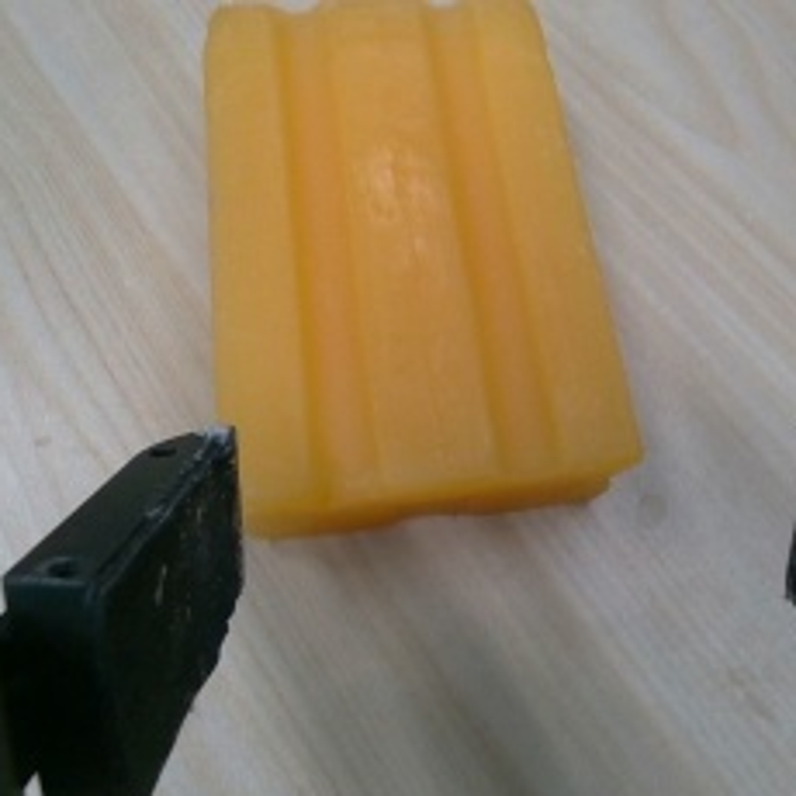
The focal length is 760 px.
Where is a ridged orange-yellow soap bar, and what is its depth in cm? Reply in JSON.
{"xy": [423, 396], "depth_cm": 13.2}
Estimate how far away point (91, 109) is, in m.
0.181
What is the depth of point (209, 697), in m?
0.141
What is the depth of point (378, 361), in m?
0.134
